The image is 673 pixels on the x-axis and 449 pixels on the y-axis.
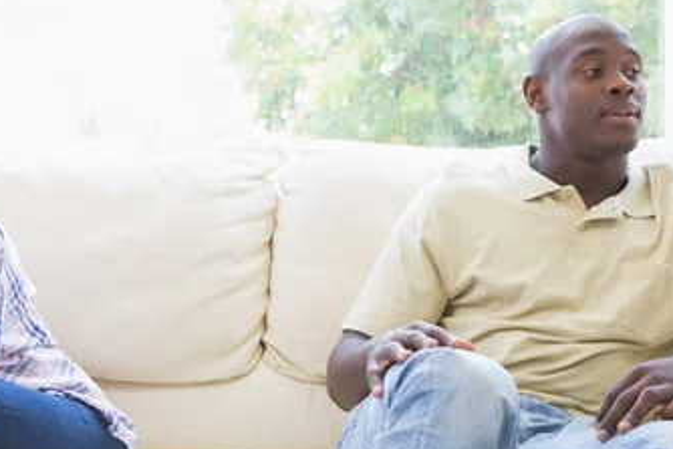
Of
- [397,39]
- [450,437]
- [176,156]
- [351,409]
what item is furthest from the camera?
[397,39]

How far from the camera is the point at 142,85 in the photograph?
3134mm

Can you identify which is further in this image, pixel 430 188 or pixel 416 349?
pixel 430 188

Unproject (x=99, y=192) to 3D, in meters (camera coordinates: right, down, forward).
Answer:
(-0.41, -0.06, 2.45)

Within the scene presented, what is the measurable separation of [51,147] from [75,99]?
57 cm

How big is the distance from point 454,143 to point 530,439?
1241 mm

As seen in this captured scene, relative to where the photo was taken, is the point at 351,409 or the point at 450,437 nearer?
the point at 450,437

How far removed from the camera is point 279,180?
2.53 meters

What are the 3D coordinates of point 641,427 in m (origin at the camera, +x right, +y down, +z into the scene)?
(0.38, 0.25, 1.78)

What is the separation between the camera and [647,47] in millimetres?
3044

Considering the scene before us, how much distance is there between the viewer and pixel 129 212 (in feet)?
7.99

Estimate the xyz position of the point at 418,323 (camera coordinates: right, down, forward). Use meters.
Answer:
(0.11, 0.13, 1.90)

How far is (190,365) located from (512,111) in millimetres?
1045

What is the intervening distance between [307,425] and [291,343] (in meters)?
0.14

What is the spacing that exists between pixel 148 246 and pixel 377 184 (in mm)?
410

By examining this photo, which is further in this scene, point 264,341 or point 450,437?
point 264,341

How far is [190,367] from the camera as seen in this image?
239 centimetres

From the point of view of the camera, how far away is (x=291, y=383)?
94.4 inches

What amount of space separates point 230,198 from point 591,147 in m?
0.66

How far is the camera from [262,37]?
3.11 metres

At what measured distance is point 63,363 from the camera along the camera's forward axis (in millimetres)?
2115

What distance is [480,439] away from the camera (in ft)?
5.44

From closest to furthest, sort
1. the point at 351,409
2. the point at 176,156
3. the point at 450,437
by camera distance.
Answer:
the point at 450,437, the point at 351,409, the point at 176,156
